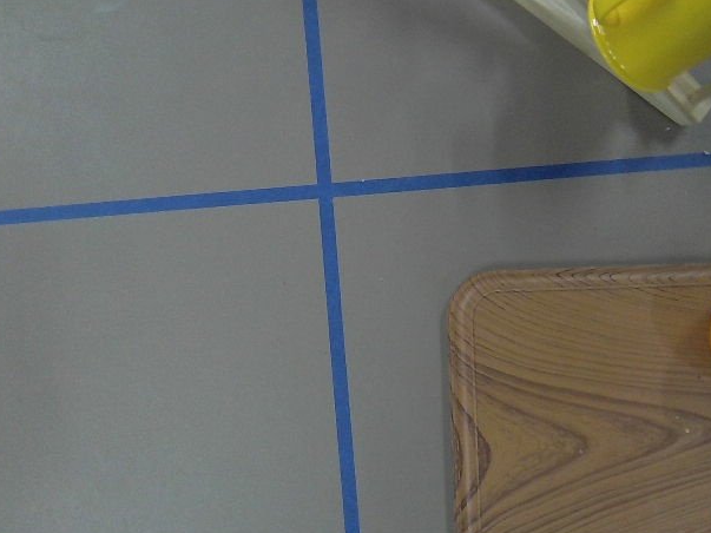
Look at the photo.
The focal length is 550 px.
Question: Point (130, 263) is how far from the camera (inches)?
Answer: 15.2

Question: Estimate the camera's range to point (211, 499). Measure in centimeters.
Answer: 37.9

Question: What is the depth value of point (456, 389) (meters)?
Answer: 0.366

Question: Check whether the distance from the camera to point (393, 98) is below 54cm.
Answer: Yes

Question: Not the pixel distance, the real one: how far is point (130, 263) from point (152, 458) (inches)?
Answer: 5.3

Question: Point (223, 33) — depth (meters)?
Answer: 0.387

